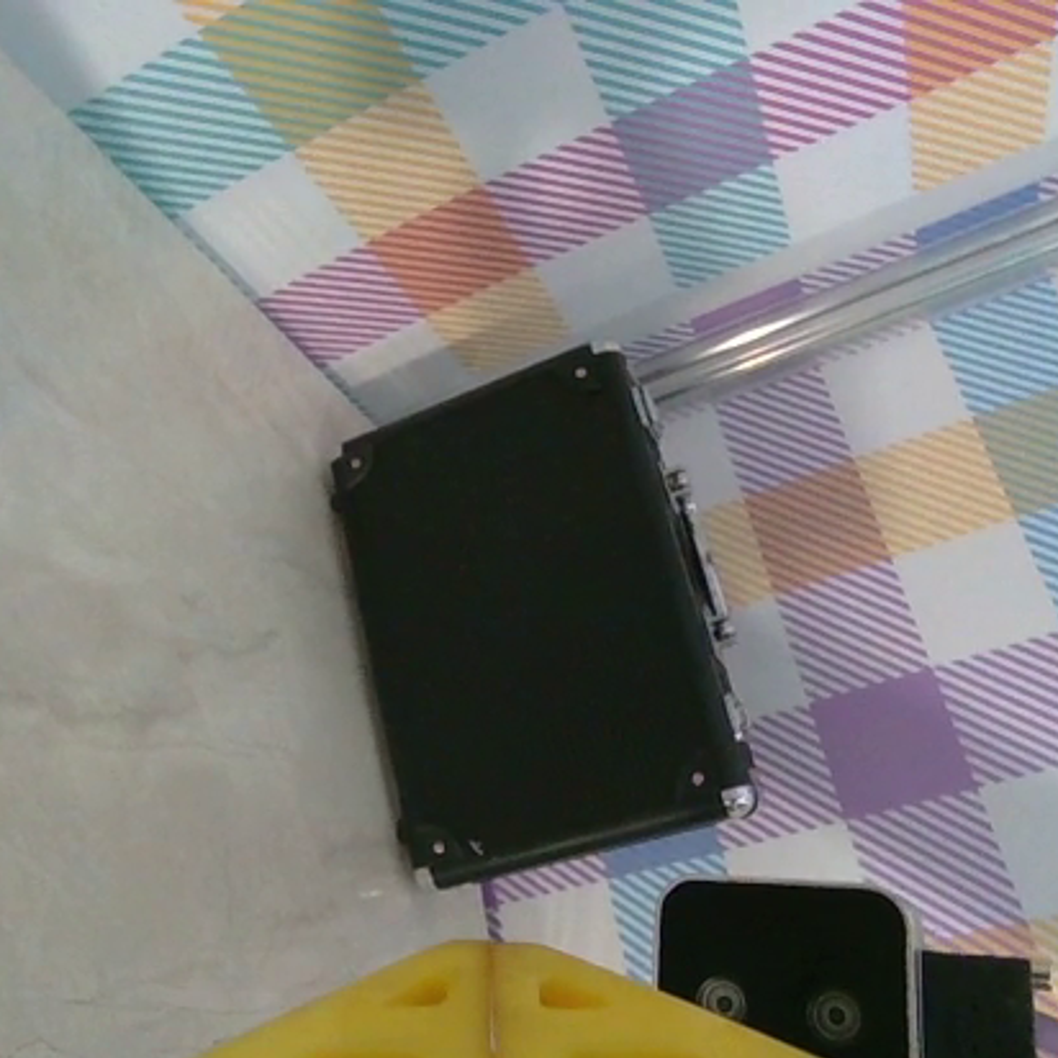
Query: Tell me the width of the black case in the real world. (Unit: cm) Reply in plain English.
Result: Something like 21.6 cm.
